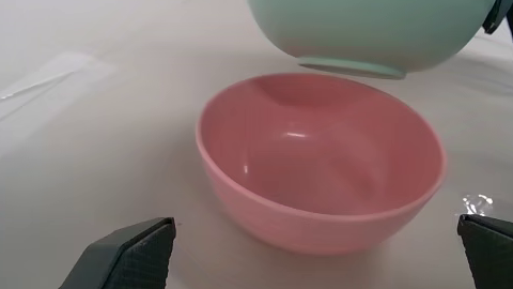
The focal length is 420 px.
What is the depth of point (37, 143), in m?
0.285
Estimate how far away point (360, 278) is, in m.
0.219
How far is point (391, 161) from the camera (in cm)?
26.6
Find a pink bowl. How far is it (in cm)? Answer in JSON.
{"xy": [323, 164], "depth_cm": 28.1}
